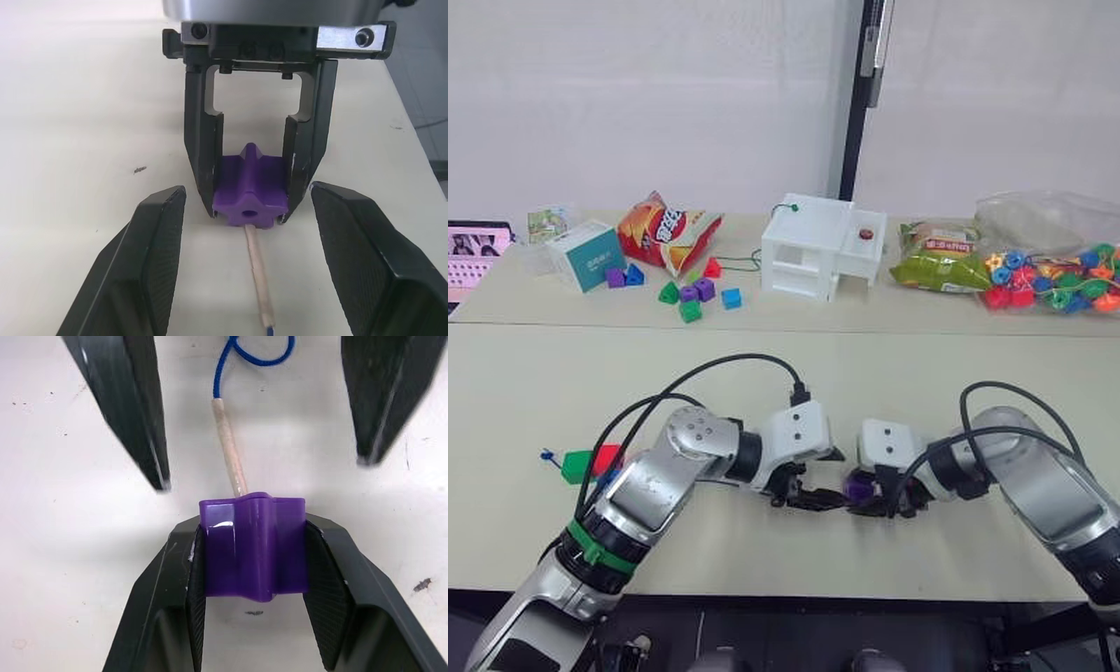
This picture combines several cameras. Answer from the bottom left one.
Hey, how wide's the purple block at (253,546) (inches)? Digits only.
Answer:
1.2
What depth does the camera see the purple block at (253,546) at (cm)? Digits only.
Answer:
7.6
